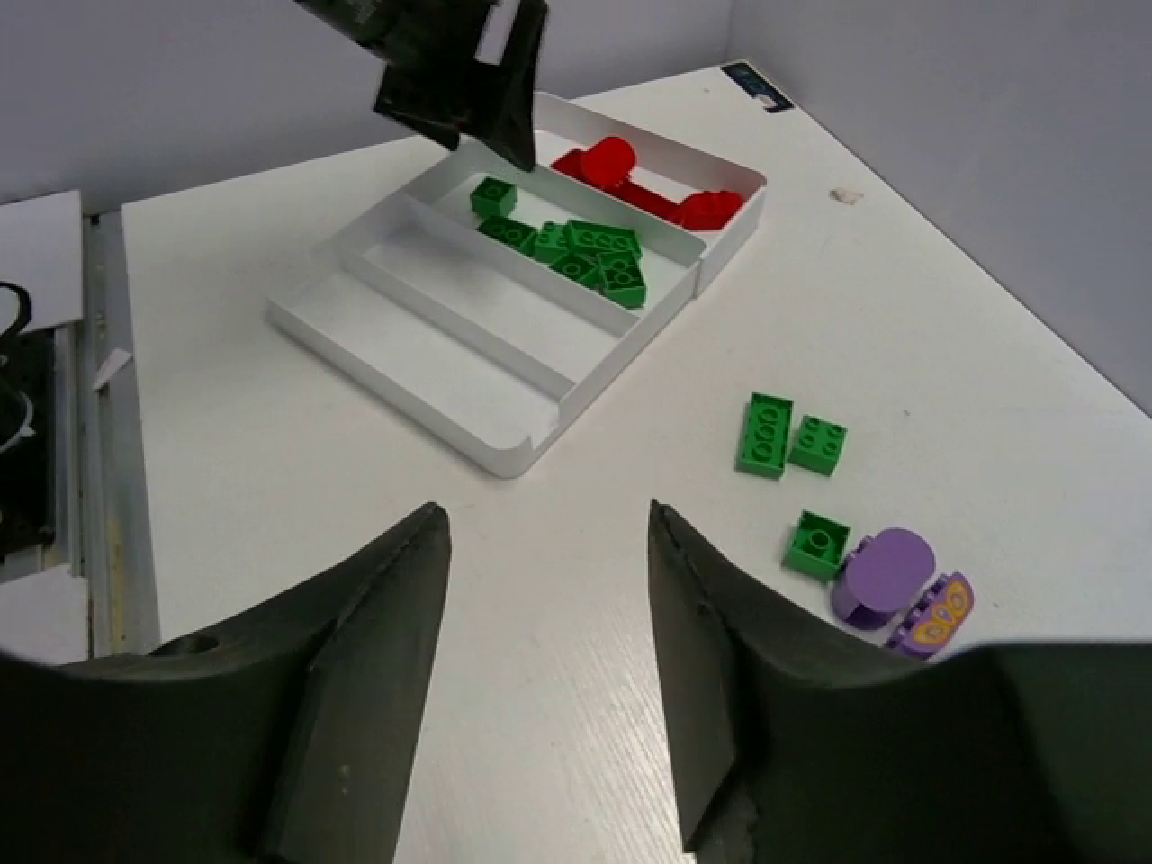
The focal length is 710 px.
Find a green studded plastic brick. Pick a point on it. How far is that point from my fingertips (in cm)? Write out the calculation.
Where the fingertips would meet: at (546, 521), depth ≈ 14.9 cm
Green studded plastic brick: at (818, 445), depth ≈ 48.7 cm
Ahead = object depth - fingertip depth = 48.7 - 14.9 = 33.8 cm
Right of the fingertips ≈ 17.3 cm
Down from the fingertips ≈ -1.4 cm
Distance = sqrt(ahead^2 + right^2 + down^2) = sqrt(33.8^2 + 17.3^2 + (-1.4)^2) = 38.0 cm
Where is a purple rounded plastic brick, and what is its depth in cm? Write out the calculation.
Position in the image: (890, 566)
Edge pixels: (846, 620), (916, 535)
Apparent size = sqrt((916 - 846)^2 + (620 - 535)^2) = 110 px
Real size ≈ 6.8 cm
Distance from the camera = focal length * real size / apparent size = 710 * 6.8 / 110 = 43.9 cm
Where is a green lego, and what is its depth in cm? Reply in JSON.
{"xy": [769, 413], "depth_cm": 51.7}
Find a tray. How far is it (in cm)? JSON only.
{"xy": [461, 332], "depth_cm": 56.0}
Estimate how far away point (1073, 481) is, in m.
0.49
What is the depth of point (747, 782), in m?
0.07
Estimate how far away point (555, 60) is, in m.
0.78
